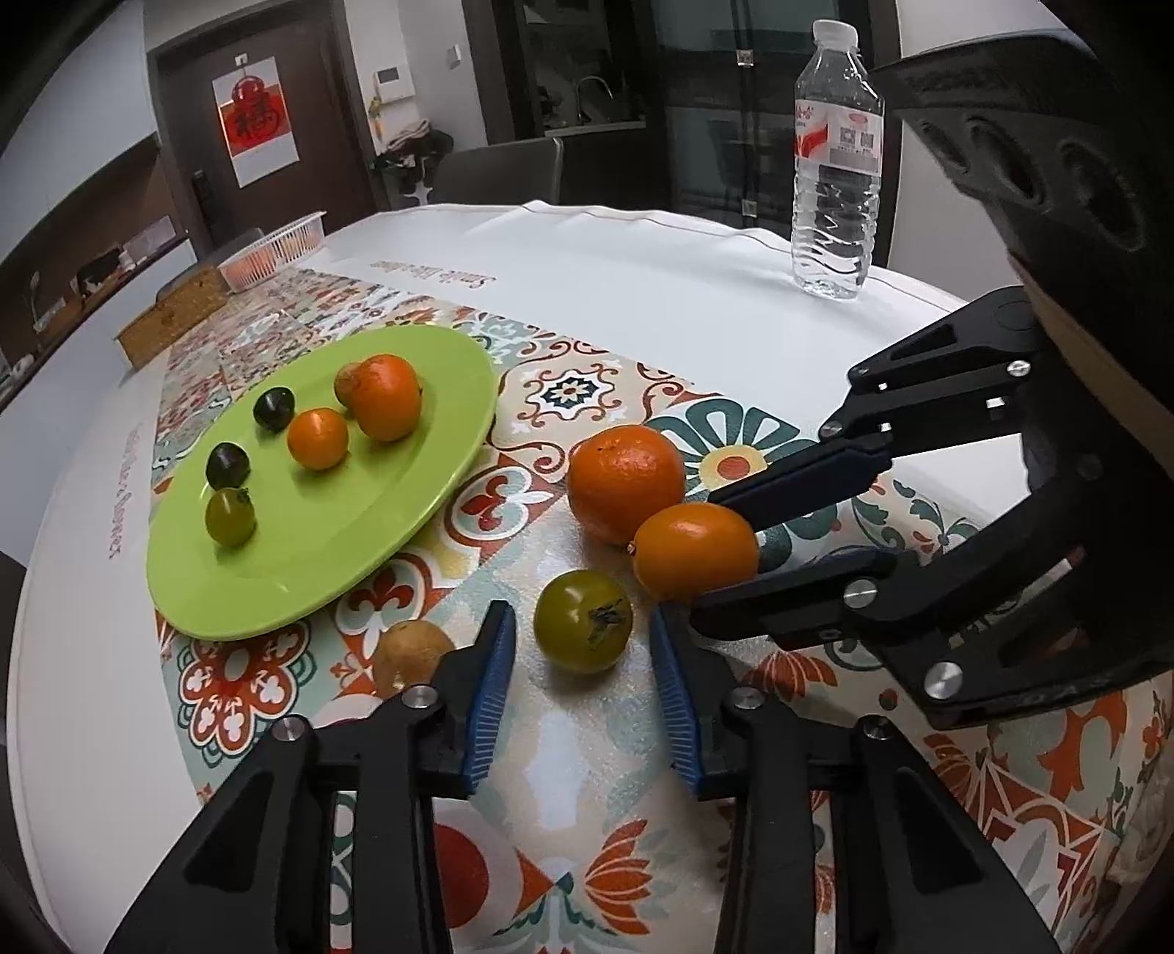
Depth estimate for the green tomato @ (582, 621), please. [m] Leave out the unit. 0.11
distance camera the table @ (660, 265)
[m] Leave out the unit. 0.34
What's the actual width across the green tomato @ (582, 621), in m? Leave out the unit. 0.03
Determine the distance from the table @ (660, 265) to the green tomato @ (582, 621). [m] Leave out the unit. 0.33
